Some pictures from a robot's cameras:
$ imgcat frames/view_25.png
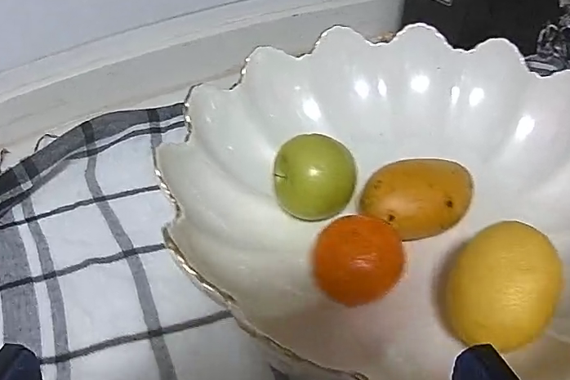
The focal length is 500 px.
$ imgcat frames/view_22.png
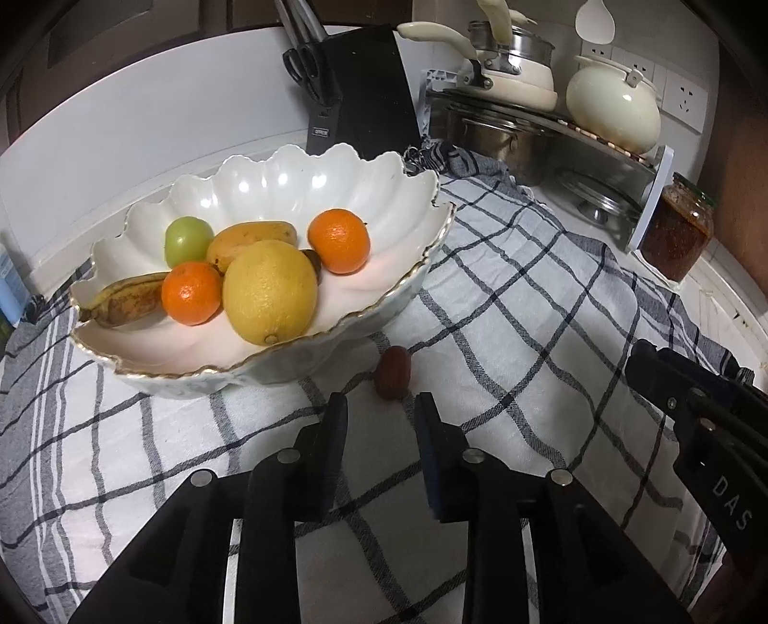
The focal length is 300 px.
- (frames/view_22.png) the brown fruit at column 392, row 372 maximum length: 1.2 inches.
